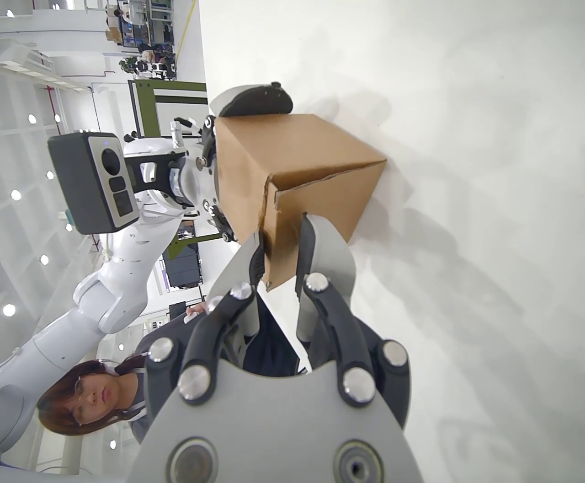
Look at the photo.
Please report the distance between the lens and the spot at pixel <433, 150>. I need it in centimetres. Answer: 10.5 centimetres
Based on this photo, what's the distance between the spot at pixel <317, 191> and the spot at pixel <126, 102>? I need it in centimetres. Answer: 710.2 centimetres
Do you think the spot at pixel <126, 102> or the spot at pixel <317, 191> is closer to the camera? Answer: the spot at pixel <317, 191>
What is the distance between the camera and the spot at pixel <289, 172>? I need it in centimetres. Answer: 10.3 centimetres
please estimate depth for the spot at pixel <93, 42>
I need it in centimetres. Answer: 400.9 centimetres
what is distance of the spot at pixel <85, 106> to the camera
I need it in centimetres. Answer: 509.6 centimetres
